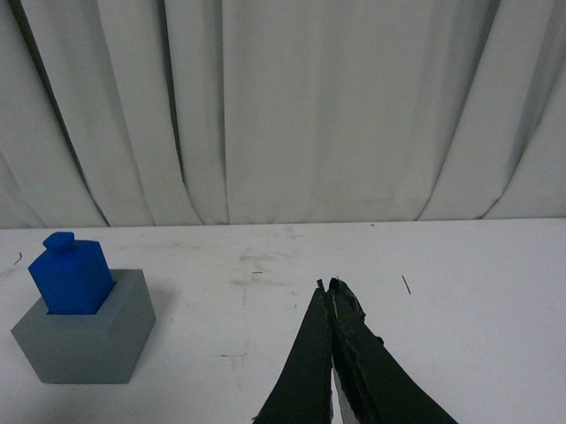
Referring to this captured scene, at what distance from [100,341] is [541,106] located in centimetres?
63.0

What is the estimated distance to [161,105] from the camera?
1.535 ft

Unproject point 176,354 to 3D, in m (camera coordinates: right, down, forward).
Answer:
(-0.120, 0.156, 0.395)

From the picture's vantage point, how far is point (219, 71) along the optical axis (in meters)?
0.46

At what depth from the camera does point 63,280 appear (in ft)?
1.03

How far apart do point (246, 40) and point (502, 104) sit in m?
0.36

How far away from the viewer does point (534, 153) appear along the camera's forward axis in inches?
21.20

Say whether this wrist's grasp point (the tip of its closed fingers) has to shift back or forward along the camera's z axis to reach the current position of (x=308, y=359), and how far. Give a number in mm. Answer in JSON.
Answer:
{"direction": "back", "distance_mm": 29}

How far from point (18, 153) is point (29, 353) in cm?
32.6

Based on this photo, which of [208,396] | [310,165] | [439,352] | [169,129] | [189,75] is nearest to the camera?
[208,396]

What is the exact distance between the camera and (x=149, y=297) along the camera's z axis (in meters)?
0.41

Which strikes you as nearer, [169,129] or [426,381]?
[426,381]

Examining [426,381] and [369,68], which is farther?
[369,68]

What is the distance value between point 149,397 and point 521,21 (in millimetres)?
596

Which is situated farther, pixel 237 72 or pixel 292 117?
pixel 292 117

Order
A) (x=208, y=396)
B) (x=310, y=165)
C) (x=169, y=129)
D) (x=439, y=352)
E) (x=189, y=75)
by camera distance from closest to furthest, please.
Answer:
(x=208, y=396) → (x=439, y=352) → (x=189, y=75) → (x=169, y=129) → (x=310, y=165)

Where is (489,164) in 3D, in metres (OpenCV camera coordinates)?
(0.324, -0.081, 0.549)

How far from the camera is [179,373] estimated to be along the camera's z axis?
374 mm

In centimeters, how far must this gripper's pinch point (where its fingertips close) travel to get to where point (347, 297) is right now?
1.7

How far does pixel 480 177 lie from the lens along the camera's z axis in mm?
565

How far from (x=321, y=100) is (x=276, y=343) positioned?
12.59 inches

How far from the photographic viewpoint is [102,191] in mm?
562

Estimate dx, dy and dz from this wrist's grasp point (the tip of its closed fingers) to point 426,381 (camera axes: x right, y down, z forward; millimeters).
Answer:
(143, 151, 267)

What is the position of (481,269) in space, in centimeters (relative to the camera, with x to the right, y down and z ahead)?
(29.5, 8.0, 52.0)

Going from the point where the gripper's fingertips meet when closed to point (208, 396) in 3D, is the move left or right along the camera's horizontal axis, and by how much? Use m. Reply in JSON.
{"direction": "left", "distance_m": 0.084}

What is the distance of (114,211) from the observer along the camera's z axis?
592mm

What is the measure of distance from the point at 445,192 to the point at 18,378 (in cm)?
62.8
